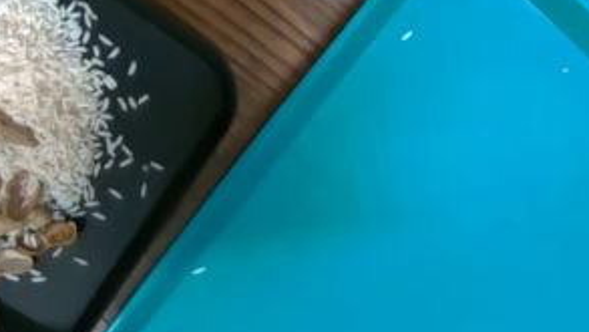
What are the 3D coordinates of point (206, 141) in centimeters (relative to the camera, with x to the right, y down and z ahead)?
(-3.9, -1.0, 30.0)

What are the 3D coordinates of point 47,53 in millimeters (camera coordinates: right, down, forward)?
(-106, -48, 294)

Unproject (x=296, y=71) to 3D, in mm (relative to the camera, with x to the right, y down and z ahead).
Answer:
(2, -42, 299)

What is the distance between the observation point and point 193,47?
0.966 ft

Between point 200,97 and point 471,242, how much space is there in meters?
0.143

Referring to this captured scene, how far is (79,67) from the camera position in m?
0.295

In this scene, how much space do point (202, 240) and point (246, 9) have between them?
0.347 feet

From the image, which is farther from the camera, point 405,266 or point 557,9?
point 405,266

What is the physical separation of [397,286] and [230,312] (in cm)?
8.1

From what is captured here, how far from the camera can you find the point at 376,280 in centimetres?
31.0

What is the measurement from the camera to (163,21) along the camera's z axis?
293 millimetres

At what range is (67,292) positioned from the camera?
31.2 centimetres

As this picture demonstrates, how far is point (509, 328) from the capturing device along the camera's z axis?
314 millimetres

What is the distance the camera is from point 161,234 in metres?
0.308

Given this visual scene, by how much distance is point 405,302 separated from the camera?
31.2 cm

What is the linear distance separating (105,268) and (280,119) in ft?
0.356

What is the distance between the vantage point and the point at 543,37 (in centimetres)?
29.3

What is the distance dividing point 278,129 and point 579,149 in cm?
14.2

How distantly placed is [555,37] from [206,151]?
0.167 metres

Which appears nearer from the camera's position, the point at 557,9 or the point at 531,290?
the point at 557,9
